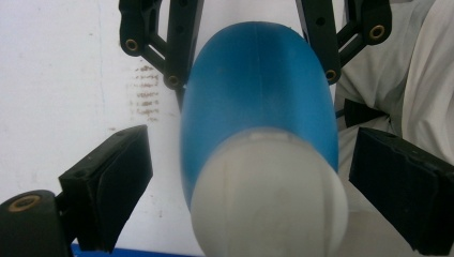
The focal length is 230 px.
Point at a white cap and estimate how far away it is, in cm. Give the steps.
Pixel: (270, 209)
Opposite edges: (194, 192), (344, 192)
Apparent size = 344 - 194 = 150 px
Actual size ≈ 2.5 cm
Distance from the camera = focal length × actual size / apparent size = 230 × 2.5 / 150 = 3.8 cm
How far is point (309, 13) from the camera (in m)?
0.09
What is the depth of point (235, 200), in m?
0.04
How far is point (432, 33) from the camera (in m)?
0.35
